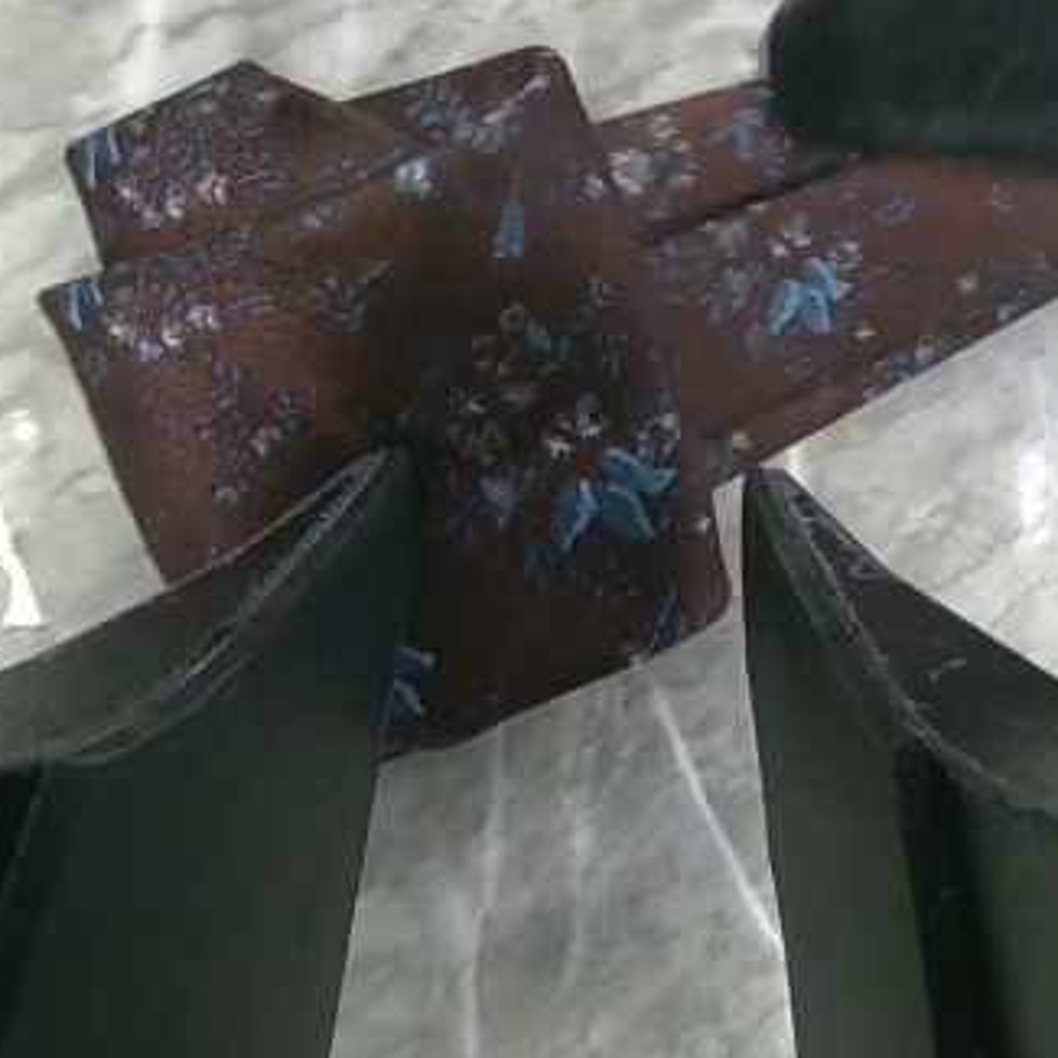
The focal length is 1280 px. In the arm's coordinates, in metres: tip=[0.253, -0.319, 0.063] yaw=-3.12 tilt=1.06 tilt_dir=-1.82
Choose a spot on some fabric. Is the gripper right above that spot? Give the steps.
Fabric: pixel (581, 317)
Spot straight below the gripper: (542, 494)
Gap right in the picture ≈ 0.002 m
Gap up in the picture ≈ 0.022 m
Picture right, in the arm's axes = (cos(yaw), sin(yaw)) = (cos(-3.12), sin(-3.12)) = (-1.000, -0.022)
Picture up, in the arm's axes = (-sin(yaw), cos(yaw)) = (0.022, -1.000)
Move = gap right · picture right + gap up · picture up = 0.002 · (-1.000, -0.022) + 0.022 · (0.022, -1.000) = (-0.002, -0.022) m
New position = tip + move = (0.253, -0.319) + (-0.002, -0.022) = (0.251, -0.341) m
Distance to move = √((-0.002)² + (-0.022)²) = 0.022 m
Lined up (within 0.02 m)? 0.022 ≥ 0.02, so no
